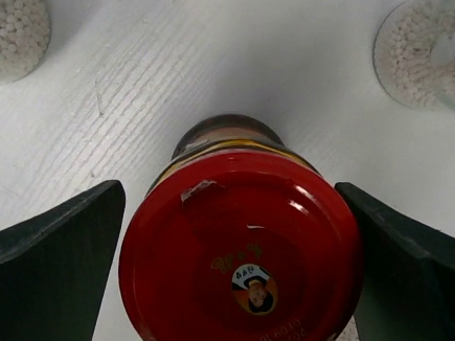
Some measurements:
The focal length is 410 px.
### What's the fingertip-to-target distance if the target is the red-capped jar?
My estimate: 0.047m.

